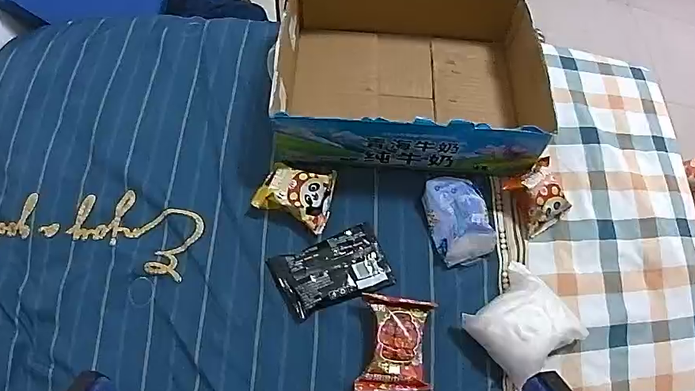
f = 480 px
How wide does the black packet measure?
A. 0.046 m
B. 0.075 m
Answer: B
Which is the more distant of the cardboard box and the black packet?
A. the cardboard box
B. the black packet
Answer: A
